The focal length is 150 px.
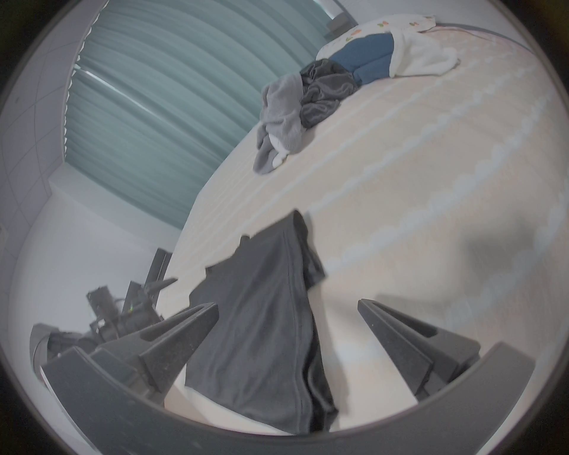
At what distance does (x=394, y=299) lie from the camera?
0.286 ft

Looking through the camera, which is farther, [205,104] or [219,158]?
[219,158]

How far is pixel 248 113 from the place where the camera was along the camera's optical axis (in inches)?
46.82

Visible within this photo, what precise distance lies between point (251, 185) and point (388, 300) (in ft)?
1.199

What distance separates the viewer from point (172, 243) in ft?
7.203

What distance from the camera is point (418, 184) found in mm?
105

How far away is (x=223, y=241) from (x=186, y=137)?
1591mm

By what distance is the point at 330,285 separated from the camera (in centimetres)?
12.8

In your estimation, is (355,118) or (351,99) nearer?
(355,118)

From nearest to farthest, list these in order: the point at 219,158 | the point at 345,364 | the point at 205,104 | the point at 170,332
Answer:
the point at 170,332 → the point at 345,364 → the point at 205,104 → the point at 219,158

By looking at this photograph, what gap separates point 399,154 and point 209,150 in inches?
68.76

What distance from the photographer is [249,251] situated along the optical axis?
20.8 centimetres

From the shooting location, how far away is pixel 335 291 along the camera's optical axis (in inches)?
4.77

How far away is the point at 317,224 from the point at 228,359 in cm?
19.9

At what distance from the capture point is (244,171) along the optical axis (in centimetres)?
50.2

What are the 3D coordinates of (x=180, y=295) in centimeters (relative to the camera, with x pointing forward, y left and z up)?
(43.9, 35.4, -23.0)

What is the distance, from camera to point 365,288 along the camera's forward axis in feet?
0.346

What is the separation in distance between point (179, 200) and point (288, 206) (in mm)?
2281

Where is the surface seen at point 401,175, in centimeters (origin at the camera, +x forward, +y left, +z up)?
(12.0, -11.2, 5.0)

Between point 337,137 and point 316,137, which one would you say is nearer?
point 337,137

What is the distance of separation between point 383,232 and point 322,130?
0.243m

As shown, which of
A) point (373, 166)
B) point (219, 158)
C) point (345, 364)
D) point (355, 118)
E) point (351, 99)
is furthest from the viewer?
point (219, 158)

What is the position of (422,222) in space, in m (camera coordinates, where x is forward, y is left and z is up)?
(0.093, -0.106, 0.005)
